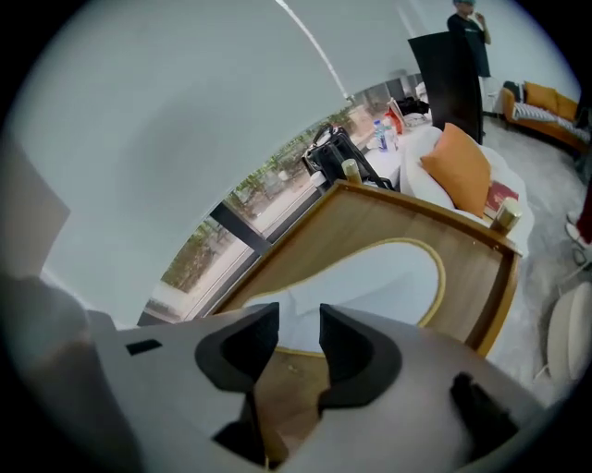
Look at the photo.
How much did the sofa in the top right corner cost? The photo doesn't show what the sofa cost, so I can't tell.
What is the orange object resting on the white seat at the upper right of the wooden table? An orange cushion
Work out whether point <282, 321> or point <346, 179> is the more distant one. Point <346, 179>
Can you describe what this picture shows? A fisheye view from above a dark gripper shows a wood-framed table with a white rounded shape on it, in a room with low windows, seating and a person standing in the background.
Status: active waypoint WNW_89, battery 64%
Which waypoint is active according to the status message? WNW_89
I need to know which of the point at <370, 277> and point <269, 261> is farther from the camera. Point <269, 261>
